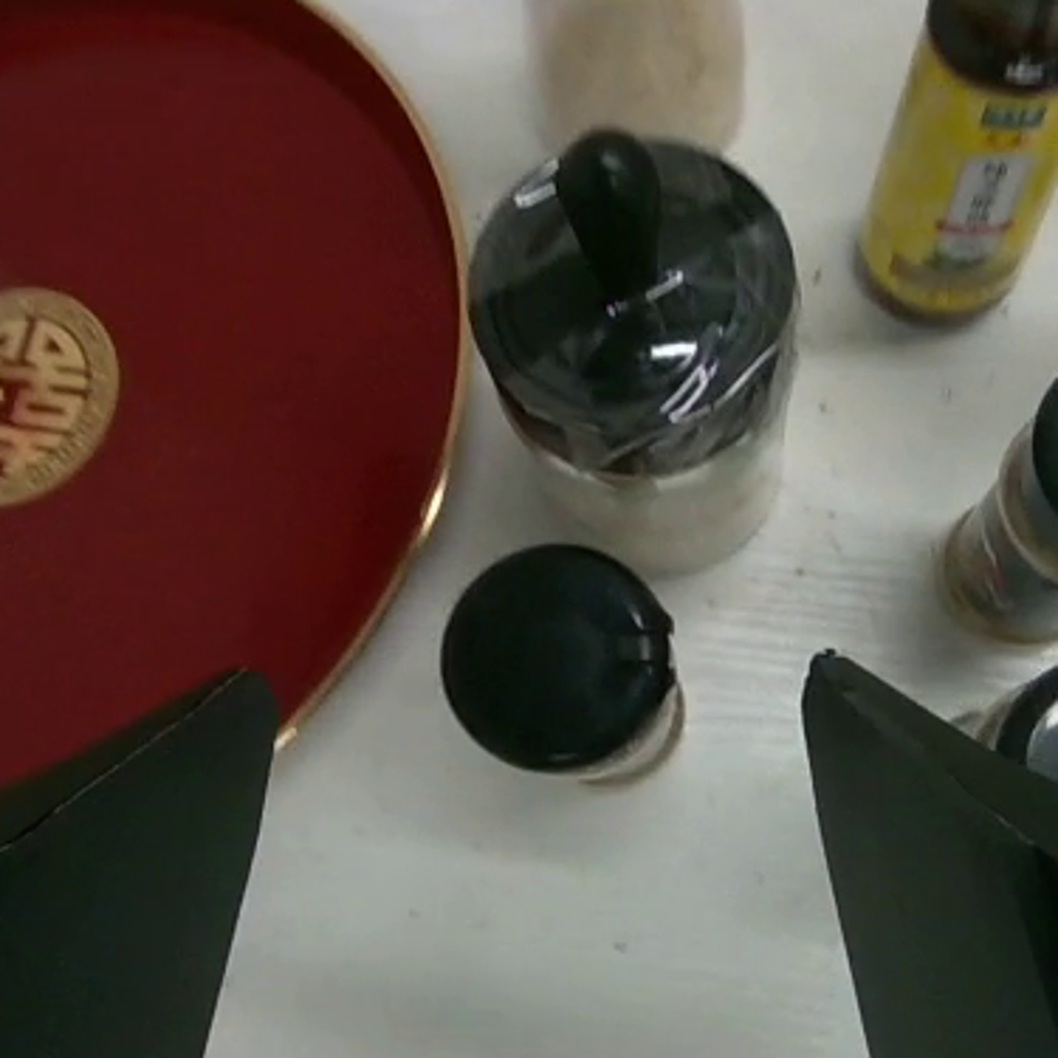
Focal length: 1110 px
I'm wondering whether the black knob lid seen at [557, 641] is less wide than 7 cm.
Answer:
Yes.
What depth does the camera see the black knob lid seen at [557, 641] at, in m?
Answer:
0.195 m.
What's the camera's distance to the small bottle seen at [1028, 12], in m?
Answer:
0.199 m.
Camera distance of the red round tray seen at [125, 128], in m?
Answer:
0.361 m.
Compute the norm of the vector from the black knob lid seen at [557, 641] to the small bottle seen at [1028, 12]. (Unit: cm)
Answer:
14.2 cm.
